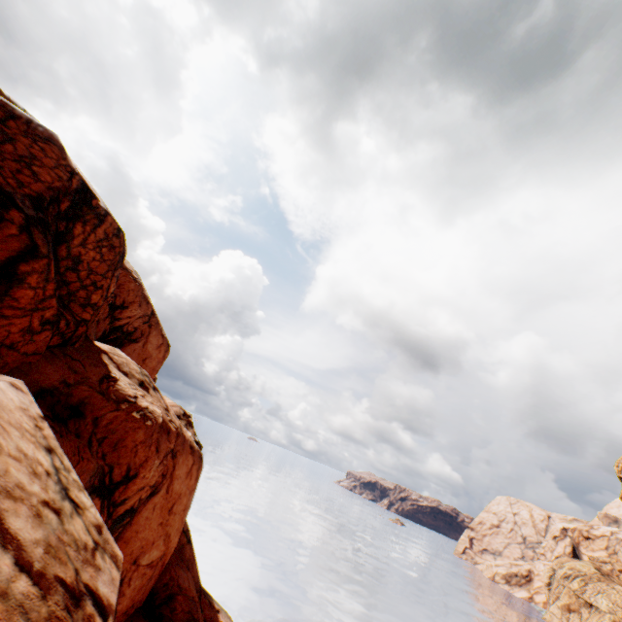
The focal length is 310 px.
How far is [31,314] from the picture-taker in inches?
403

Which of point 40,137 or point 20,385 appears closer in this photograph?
point 20,385

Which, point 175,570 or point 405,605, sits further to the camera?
point 405,605

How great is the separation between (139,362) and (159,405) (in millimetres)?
16272

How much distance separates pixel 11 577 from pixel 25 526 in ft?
1.90

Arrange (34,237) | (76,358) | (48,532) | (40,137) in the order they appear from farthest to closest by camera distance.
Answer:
(76,358), (40,137), (34,237), (48,532)

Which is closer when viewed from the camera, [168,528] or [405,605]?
[168,528]

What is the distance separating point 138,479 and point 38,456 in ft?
37.1

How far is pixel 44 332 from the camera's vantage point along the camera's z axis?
36.4ft

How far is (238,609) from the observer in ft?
105

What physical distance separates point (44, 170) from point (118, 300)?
1632cm

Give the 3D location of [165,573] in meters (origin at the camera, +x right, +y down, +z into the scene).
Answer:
(-9.75, 17.65, 20.88)

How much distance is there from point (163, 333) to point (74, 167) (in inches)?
988

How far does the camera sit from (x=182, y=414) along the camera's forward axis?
35.0 metres

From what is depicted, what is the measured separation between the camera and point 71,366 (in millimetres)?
12523

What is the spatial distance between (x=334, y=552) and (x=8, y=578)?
253 feet

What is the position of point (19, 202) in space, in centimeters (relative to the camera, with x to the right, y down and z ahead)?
(-857, -319, 916)

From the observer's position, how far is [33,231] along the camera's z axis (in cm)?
937

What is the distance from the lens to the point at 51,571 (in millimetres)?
3211

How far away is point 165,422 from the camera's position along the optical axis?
17.0m

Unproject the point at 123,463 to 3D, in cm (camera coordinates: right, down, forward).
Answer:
(-778, 633, 1294)

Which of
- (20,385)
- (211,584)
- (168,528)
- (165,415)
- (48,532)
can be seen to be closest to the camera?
(48,532)

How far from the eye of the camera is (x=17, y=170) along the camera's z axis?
31.0 feet
